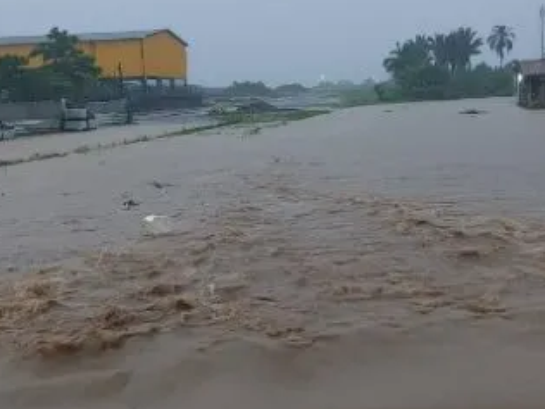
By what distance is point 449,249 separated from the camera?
7.76m

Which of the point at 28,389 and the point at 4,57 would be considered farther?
the point at 4,57

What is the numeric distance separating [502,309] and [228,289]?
7.39 feet

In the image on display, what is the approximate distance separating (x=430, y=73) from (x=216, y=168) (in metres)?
62.1

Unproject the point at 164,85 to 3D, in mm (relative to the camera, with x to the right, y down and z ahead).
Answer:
(-9088, -10016, 65642)

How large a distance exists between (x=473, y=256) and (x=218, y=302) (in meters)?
2.67

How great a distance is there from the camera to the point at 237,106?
206 ft

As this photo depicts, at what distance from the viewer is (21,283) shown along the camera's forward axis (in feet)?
23.3

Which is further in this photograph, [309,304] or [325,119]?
[325,119]

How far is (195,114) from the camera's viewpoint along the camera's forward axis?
5422 cm

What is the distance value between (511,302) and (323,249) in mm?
2681

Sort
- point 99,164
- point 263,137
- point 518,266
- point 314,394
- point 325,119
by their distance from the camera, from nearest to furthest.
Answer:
point 314,394
point 518,266
point 99,164
point 263,137
point 325,119

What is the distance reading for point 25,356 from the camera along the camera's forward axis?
5116 mm

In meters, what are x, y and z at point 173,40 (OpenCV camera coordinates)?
(-8.27, -13.65, 65.00)

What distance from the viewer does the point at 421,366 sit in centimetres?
466

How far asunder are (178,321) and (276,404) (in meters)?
1.69

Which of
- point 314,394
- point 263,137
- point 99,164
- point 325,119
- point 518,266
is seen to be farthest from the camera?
point 325,119

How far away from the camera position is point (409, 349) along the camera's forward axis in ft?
16.3

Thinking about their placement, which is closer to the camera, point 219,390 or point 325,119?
point 219,390

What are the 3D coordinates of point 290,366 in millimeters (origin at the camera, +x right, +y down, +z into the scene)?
(111, 997, 4755)

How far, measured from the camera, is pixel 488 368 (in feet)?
15.0

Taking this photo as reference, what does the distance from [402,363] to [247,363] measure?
0.96 m

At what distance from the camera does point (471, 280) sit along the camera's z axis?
6.47 metres
